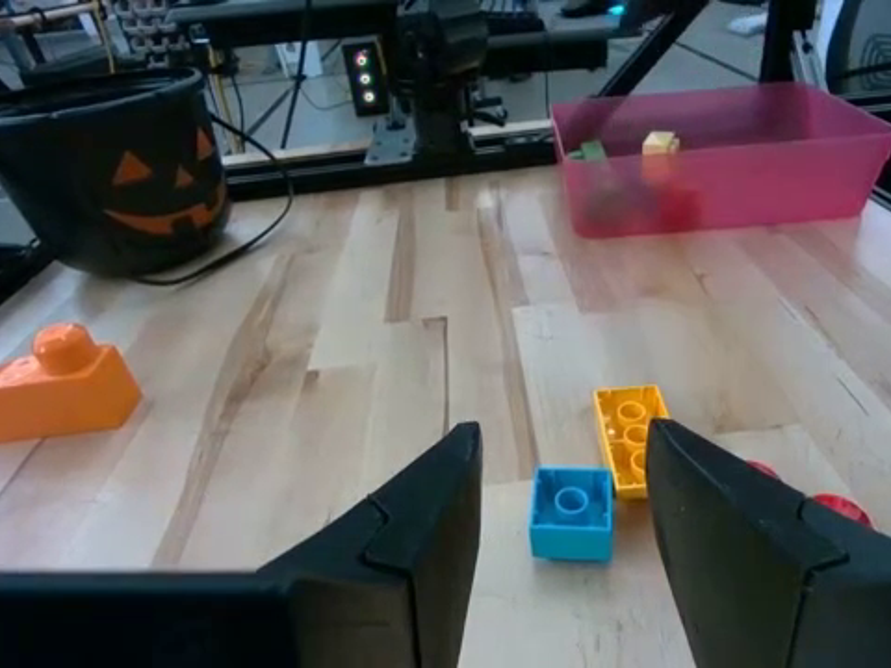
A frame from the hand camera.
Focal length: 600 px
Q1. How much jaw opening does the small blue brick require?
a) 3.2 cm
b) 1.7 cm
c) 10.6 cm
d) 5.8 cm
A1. a) 3.2 cm

